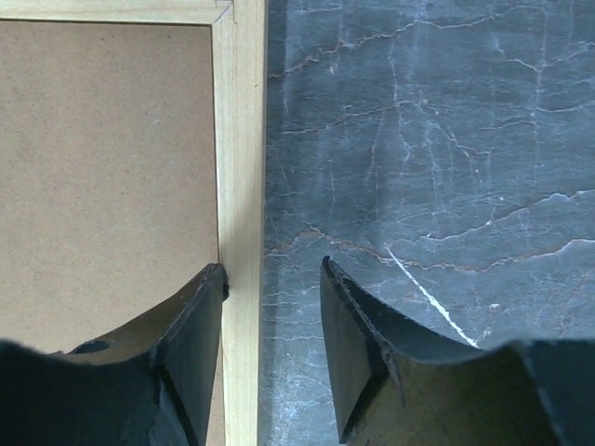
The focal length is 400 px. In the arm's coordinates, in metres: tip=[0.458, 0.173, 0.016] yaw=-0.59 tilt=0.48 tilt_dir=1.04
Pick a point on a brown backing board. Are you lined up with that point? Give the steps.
Brown backing board: pixel (52, 228)
Where the gripper would land: (273, 251)
Offset right in the image ≈ -0.087 m
Offset up in the image ≈ 0.011 m
Image right, in the arm's axes = (cos(yaw), sin(yaw)) = (cos(-0.59), sin(-0.59)) = (0.831, -0.556)
Image up, in the arm's axes = (-sin(yaw), cos(yaw)) = (0.556, 0.831)
Move = offset right × image right + offset up × image up = -0.087 × (0.831, -0.556) + 0.011 × (0.556, 0.831) = (-0.066, 0.058) m
Goal = tip + move = (0.458, 0.173) + (-0.066, 0.058) = (0.392, 0.231) m
Distance to move = √((-0.066)² + 0.058²) = 0.088 m
Lined up (within 0.02 m)? 0.088 ≥ 0.02, so no
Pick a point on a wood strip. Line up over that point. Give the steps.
Wood strip: pixel (241, 27)
Where the gripper would land: (273, 251)
Offset right in the image ≈ -0.010 m
Offset up in the image ≈ 0.081 m
Image right, in the arm's axes = (cos(yaw), sin(yaw)) = (cos(-0.59), sin(-0.59)) = (0.831, -0.556)
Image up, in the arm's axes = (-sin(yaw), cos(yaw)) = (0.556, 0.831)
Move = offset right × image right + offset up × image up = -0.010 × (0.831, -0.556) + 0.081 × (0.556, 0.831) = (0.037, 0.073) m
Goal = tip + move = (0.458, 0.173) + (0.037, 0.073) = (0.495, 0.246) m
Distance to move = √(0.037² + 0.073²) = 0.082 m
Lined up before moving (within 0.02 m)? 0.082 ≥ 0.02, so no
